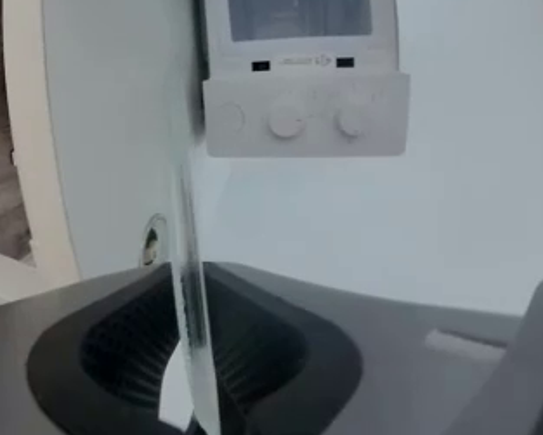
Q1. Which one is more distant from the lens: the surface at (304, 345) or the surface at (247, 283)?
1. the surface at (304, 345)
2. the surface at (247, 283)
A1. 2. the surface at (247, 283)

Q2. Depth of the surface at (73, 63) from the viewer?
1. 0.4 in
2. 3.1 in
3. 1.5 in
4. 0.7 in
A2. 2. 3.1 in

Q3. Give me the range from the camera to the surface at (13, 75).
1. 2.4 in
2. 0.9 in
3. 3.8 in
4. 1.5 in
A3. 1. 2.4 in

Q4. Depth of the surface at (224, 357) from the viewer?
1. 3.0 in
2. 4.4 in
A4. 2. 4.4 in

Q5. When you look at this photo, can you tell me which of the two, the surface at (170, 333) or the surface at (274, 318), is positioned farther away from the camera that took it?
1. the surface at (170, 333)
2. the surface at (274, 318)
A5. 1. the surface at (170, 333)

